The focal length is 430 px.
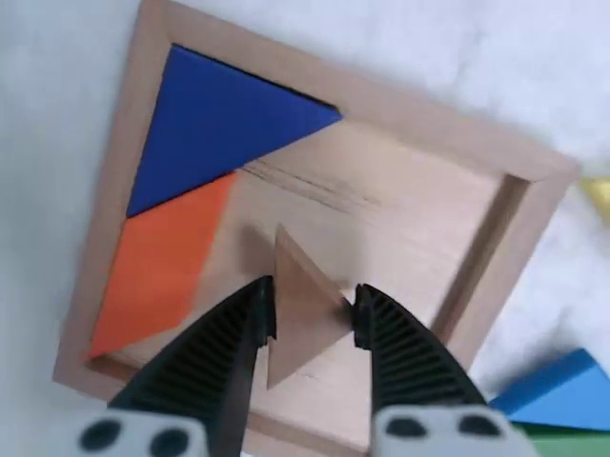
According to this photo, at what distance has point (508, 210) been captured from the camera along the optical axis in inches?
5.44

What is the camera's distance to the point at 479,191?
13.9 centimetres

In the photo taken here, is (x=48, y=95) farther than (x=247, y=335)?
Yes

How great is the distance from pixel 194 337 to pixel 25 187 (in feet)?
0.327

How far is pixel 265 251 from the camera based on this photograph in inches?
5.97

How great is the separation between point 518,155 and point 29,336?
191mm

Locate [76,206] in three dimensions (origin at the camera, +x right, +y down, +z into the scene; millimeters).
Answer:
(-80, -6, 156)

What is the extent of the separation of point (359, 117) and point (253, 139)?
34 mm

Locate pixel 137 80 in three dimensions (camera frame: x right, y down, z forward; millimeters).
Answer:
(-51, -45, 138)

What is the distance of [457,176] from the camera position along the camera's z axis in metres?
0.138

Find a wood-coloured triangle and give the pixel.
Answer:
[297,271]

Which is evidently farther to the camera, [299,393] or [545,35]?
[299,393]

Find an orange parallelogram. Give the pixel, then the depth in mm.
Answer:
(157,276), 156 mm

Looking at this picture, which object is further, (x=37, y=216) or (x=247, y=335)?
(x=37, y=216)

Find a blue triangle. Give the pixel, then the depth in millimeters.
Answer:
[220, 118], 137 millimeters

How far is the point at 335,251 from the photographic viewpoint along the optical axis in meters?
0.150

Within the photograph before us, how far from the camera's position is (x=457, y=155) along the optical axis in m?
0.135

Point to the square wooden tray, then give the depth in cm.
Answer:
(429,129), 13.3 cm

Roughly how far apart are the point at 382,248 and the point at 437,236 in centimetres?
1.9

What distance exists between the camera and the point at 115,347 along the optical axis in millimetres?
165

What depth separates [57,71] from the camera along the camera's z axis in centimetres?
14.4
